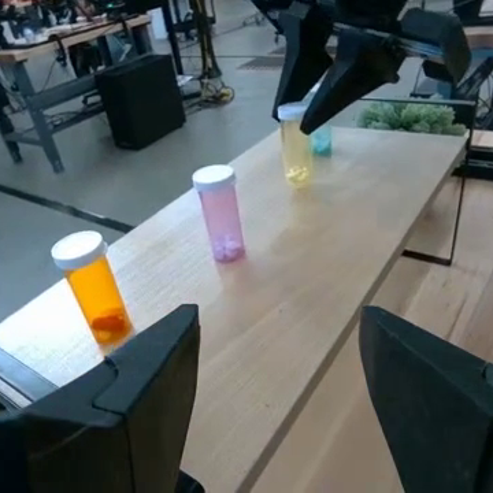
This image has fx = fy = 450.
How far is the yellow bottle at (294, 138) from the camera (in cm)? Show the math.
Physical span ≈ 6.7 cm
Endpoints: (291, 103), (300, 186)
Apparent span = sqrt((300 - 291)^2 + (186 - 103)^2) = 83 px
Distance from the camera = focal length * physical span / apparent span = 450 * 6.7 / 83 = 36.3 cm
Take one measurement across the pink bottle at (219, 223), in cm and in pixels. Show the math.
Physical span ≈ 6.5 cm
Endpoints: (212, 165), (225, 261)
Apparent span = sqrt((225 - 212)^2 + (261 - 165)^2) = 97 px
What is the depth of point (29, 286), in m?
2.08
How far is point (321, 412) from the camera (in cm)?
36.4
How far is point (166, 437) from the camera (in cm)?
7.4
